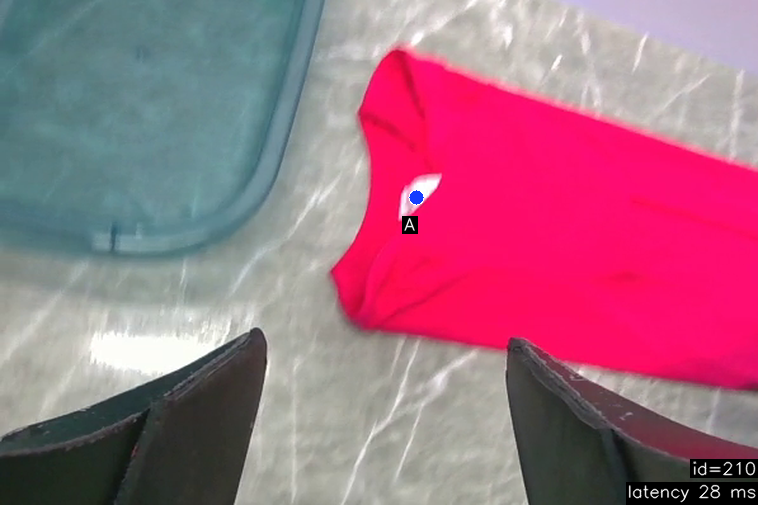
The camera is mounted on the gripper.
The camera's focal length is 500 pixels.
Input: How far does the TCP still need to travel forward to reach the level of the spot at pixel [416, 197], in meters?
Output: 0.246
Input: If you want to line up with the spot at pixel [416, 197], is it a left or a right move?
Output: right
